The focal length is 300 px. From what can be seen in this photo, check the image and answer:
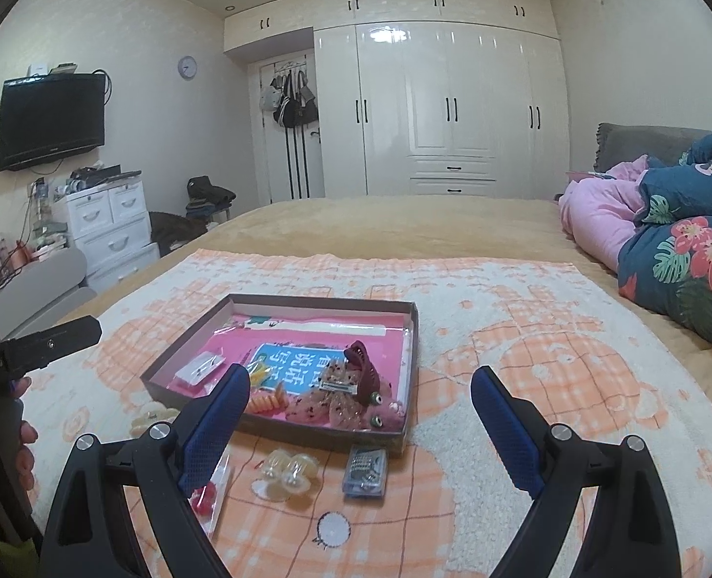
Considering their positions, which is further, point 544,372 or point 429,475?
point 544,372

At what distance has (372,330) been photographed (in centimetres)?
41.7

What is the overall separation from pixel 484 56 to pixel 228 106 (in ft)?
8.407

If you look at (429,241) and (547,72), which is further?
(547,72)

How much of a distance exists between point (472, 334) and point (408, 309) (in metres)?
0.096

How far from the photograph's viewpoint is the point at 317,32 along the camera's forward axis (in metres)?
2.025

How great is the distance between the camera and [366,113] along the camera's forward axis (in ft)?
7.662

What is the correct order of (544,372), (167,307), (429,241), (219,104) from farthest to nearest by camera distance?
(219,104) → (429,241) → (167,307) → (544,372)

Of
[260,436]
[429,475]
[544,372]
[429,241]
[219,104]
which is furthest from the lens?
[219,104]

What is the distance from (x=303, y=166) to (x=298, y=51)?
141.2 cm

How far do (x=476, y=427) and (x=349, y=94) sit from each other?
9.082 feet

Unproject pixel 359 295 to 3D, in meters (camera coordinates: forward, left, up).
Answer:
(0.506, -0.006, -0.011)

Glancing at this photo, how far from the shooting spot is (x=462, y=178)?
95.44 inches

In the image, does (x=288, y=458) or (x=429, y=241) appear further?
(x=429, y=241)

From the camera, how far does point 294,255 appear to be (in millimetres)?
742

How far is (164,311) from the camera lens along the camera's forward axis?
0.493 meters

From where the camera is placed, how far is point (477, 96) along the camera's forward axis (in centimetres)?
207.6

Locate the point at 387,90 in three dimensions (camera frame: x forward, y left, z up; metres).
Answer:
(2.207, -0.274, 1.747)

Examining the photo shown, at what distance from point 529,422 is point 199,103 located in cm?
304.8

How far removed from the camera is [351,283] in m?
0.548

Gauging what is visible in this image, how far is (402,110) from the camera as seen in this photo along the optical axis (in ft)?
7.436

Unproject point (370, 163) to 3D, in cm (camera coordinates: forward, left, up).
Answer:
(252.8, -12.6, 112.2)

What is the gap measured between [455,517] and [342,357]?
9.21 inches
